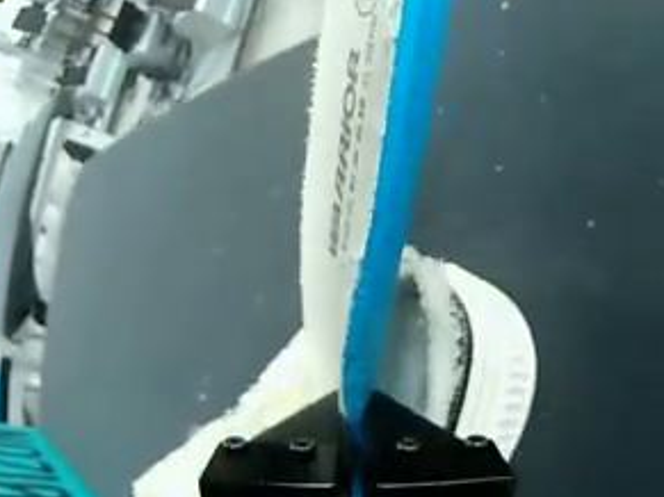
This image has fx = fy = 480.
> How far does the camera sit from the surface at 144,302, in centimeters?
~39.3cm
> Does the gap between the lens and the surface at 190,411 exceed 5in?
Yes
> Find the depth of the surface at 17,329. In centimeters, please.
~106.6cm
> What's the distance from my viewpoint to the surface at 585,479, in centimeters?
~14.0cm
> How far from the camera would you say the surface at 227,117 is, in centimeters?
~36.3cm
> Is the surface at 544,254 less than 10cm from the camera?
No
